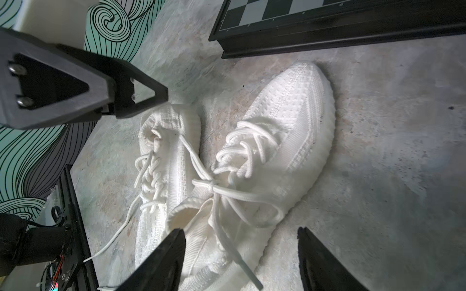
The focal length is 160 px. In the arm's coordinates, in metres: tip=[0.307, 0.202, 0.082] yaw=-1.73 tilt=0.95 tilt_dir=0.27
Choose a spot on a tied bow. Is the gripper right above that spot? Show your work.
Tied bow: at (213, 186)
Going straight down, the gripper lands at: (267, 229)
Offset right in the picture ≈ -0.027 m
Offset up in the picture ≈ 0.029 m
Picture right, in the arm's axes = (cos(yaw), sin(yaw)) = (cos(-1.73), sin(-1.73)) = (-0.159, -0.987)
Picture up, in the arm's axes = (-sin(yaw), cos(yaw)) = (0.987, -0.159)
Move = offset right · picture right + offset up · picture up = -0.027 · (-0.159, -0.987) + 0.029 · (0.987, -0.159) = (0.033, 0.022) m
New position = tip + move = (0.307, 0.202) + (0.033, 0.022) = (0.340, 0.224) m
Length of the move = √(0.033² + 0.022²) = 0.040 m
Lined up (within 0.02 m)? 0.040 ≥ 0.02, so no
